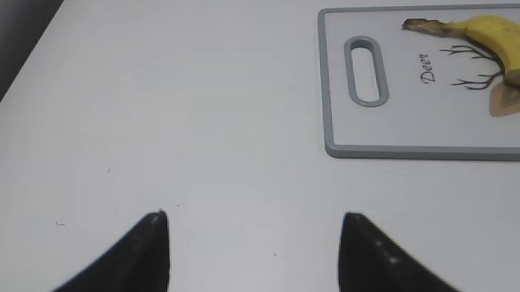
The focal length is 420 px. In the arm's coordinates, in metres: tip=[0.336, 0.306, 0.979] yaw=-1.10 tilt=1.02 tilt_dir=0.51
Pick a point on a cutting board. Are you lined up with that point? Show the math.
Cutting board: at (338, 92)
Where the gripper would land if lowered straight down: below the image
Gap right in the image ≈ 0.085 m
Gap up in the image ≈ 0.271 m
Image right, in the arm's axes = (cos(yaw), sin(yaw)) = (cos(-1.10), sin(-1.10)) = (0.454, -0.891)
Image up, in the arm's axes = (-sin(yaw), cos(yaw)) = (0.891, 0.454)
Move = gap right × image right + gap up × image up = 0.085 × (0.454, -0.891) + 0.271 × (0.891, 0.454) = (0.280, 0.047) m
Goal = tip + move = (0.336, 0.306) + (0.280, 0.047) = (0.616, 0.353) m
Distance to move = √(0.280² + 0.047²) = 0.284 m
Lined up (within 0.02 m)? 0.284 ≥ 0.02, so no
